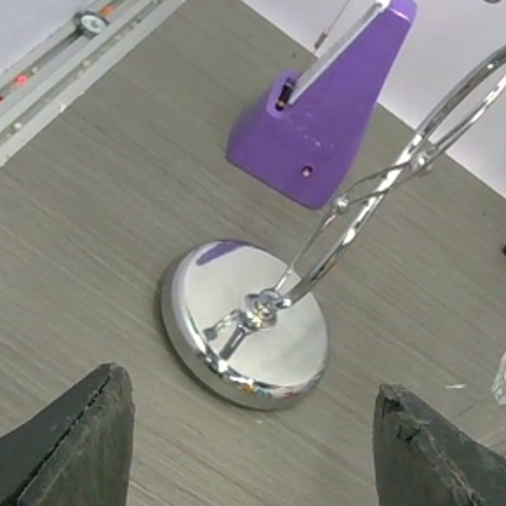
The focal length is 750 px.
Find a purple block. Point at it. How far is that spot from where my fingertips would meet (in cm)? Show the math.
Where the fingertips would meet: at (253, 397), depth ~ 14.9 cm
Purple block: at (292, 141), depth ~ 68.1 cm
Ahead = object depth - fingertip depth = 68.1 - 14.9 = 53.2 cm
Right of the fingertips ~ 2.5 cm
Down from the fingertips ~ -16.6 cm
Total distance = sqrt(ahead**2 + right**2 + down**2) = sqrt(53.2**2 + 2.5**2 + (-16.6)**2) = 55.8 cm
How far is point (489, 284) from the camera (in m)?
0.81
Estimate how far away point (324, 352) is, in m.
0.61
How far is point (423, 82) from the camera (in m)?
0.89
